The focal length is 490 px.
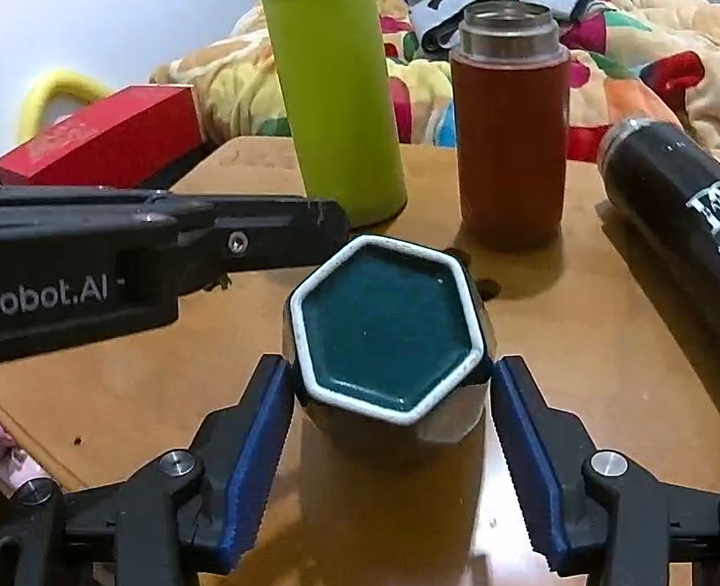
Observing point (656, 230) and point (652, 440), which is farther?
point (656, 230)

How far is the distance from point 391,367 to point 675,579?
137 millimetres

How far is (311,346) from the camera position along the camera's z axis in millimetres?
116

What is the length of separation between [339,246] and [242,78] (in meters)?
0.570

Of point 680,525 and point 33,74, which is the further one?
point 33,74

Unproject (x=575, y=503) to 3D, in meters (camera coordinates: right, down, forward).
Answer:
(0.035, 0.035, 0.071)

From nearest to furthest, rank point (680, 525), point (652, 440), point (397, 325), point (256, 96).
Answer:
point (680, 525)
point (397, 325)
point (652, 440)
point (256, 96)

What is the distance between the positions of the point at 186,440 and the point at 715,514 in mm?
207

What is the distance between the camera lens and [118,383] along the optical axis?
0.244 m

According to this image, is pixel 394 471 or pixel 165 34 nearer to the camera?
pixel 394 471

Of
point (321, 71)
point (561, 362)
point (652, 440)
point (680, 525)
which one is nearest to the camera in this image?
point (680, 525)

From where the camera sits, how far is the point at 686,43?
56.3 centimetres

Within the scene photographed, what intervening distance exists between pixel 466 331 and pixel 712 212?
0.151m

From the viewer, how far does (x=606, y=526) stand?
0.216 ft

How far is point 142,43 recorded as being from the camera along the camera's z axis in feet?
4.545

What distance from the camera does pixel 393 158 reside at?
29.1 cm

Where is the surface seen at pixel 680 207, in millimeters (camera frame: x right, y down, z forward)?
(150, -37, 194)

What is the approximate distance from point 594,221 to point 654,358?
0.350 ft

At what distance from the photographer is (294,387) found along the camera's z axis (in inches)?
4.52

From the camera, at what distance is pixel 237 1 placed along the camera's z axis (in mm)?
1733

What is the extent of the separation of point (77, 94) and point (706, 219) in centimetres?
150.3

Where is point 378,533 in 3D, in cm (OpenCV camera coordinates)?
(0.6, 8.9, 16.8)

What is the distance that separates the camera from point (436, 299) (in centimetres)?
12.1
